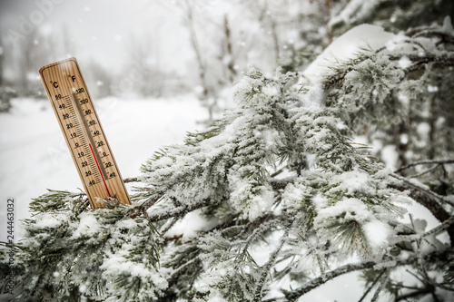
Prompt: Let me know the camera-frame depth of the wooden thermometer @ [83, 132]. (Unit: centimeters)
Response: 33.1 centimeters from the camera.

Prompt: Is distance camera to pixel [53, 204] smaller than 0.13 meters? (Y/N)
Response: N.

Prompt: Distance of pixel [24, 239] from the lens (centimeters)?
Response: Roughly 24.6 centimeters.

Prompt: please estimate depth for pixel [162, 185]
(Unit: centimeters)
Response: Pixel [162, 185] sits about 29.1 centimeters away.

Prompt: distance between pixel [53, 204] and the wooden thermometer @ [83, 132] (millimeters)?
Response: Around 86 millimeters.

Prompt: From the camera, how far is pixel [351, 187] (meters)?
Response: Somewhere near 0.238 meters.

